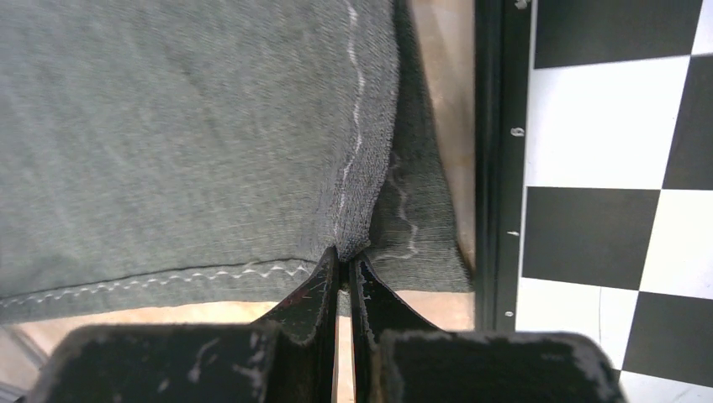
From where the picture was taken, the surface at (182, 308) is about 26.3cm away.
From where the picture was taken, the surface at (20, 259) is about 31.8cm away.
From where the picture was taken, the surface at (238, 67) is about 16.1cm away.
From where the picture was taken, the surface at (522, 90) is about 10.7cm away.
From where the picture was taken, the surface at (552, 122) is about 10.7cm away.
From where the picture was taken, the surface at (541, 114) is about 10.7cm away.
